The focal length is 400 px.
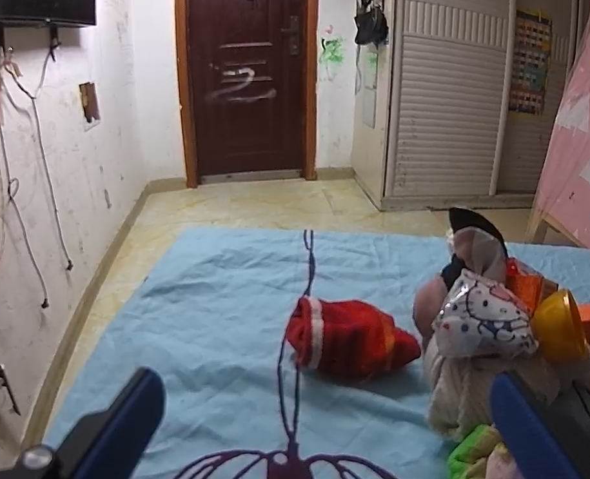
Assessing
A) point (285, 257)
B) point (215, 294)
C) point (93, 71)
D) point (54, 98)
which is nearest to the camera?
point (215, 294)

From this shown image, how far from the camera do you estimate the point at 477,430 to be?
6.48 inches

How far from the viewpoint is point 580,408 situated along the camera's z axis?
0.196 metres

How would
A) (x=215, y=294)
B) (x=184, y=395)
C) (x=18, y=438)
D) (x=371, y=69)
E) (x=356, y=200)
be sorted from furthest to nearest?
(x=356, y=200)
(x=371, y=69)
(x=18, y=438)
(x=215, y=294)
(x=184, y=395)

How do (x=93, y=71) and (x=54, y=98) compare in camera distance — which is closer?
(x=54, y=98)

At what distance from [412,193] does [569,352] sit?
2213 millimetres

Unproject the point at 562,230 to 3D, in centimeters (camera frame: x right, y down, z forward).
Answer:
(127.1, -6.5, 159.2)

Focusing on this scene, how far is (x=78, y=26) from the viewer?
4.195 ft

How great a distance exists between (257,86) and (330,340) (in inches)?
99.76

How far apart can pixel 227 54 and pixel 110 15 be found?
0.851 metres

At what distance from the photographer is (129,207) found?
2.228m

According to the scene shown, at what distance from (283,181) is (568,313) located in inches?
104.37

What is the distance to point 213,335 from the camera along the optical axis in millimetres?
281

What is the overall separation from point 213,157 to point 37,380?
1984 mm

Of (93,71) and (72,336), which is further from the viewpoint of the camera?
(93,71)

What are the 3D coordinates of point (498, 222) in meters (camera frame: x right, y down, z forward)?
(1.221, -0.117, 2.175)

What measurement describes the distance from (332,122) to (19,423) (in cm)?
246.3

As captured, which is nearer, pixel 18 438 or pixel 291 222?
pixel 18 438

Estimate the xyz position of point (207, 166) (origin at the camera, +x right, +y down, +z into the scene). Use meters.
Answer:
(-0.615, -0.517, 2.714)

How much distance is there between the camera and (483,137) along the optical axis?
2159 mm

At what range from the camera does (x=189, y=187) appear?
2711 millimetres

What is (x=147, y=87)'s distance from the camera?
2.359 meters

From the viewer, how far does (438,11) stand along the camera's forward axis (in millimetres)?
1786
